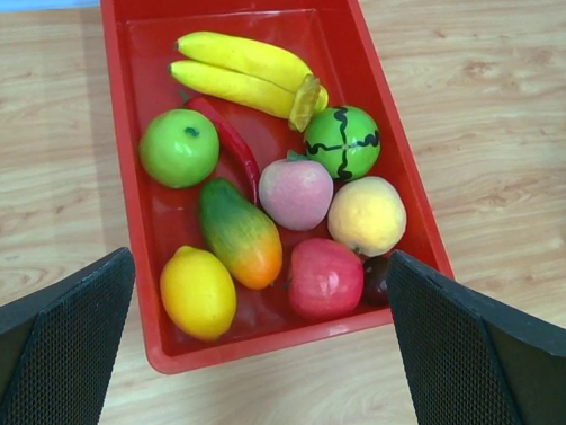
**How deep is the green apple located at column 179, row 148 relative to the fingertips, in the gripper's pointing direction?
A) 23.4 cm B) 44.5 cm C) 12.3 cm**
A) 23.4 cm

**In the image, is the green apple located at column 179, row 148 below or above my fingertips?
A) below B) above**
B) above

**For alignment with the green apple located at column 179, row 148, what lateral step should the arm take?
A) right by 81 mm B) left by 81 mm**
B) left by 81 mm

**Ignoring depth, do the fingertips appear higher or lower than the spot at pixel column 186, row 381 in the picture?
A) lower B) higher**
B) higher

